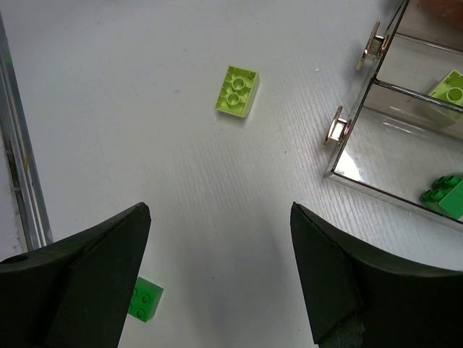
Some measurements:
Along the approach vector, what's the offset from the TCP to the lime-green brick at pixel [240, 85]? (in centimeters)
Around 17.9 cm
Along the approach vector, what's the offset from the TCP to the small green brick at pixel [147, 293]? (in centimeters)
Around 1.1 cm
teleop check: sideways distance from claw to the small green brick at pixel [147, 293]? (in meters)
Left 0.082 m
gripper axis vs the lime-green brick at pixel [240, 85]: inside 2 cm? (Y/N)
N
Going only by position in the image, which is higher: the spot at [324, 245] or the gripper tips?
The gripper tips
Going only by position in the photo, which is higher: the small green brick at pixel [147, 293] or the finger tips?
The finger tips
